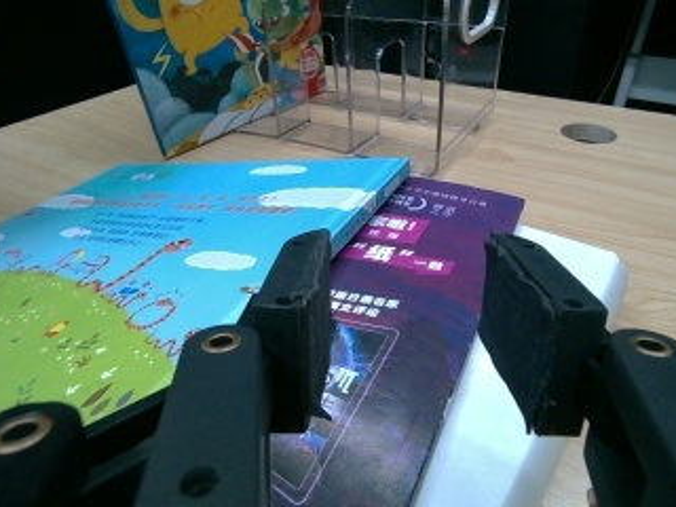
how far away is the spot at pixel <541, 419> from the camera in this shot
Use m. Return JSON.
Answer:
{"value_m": 0.078}
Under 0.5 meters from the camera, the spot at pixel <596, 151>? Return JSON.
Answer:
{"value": true}
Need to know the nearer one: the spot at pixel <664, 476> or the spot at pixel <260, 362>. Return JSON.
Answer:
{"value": "spot at pixel <664, 476>"}
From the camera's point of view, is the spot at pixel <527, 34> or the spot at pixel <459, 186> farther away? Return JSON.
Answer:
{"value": "spot at pixel <527, 34>"}
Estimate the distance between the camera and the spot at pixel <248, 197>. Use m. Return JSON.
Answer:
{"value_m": 0.261}
